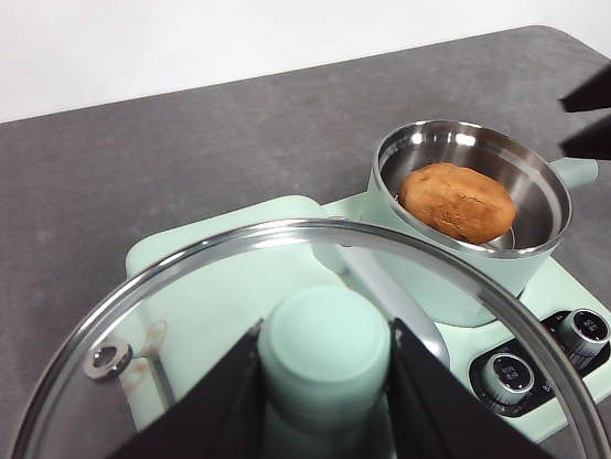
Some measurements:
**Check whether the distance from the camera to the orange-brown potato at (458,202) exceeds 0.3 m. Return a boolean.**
True

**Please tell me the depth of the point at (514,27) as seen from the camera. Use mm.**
Around 934 mm

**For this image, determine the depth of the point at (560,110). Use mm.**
Around 749 mm

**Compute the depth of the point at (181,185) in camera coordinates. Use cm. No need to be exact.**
Around 56 cm

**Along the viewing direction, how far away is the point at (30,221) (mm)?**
Around 505 mm

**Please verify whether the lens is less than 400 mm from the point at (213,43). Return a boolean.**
False

